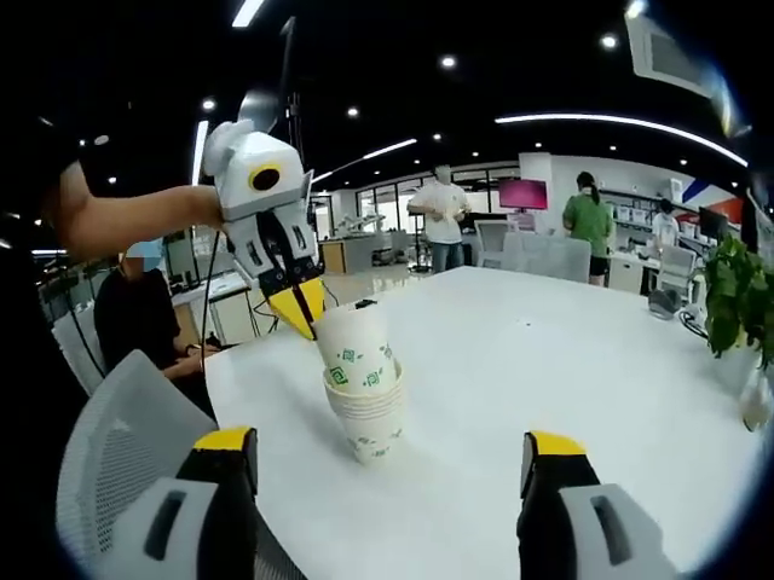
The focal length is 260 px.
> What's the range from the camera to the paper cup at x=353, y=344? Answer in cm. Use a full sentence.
The distance between the lens and the paper cup at x=353, y=344 is 18.8 cm.
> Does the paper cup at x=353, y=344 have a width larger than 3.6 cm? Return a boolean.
true
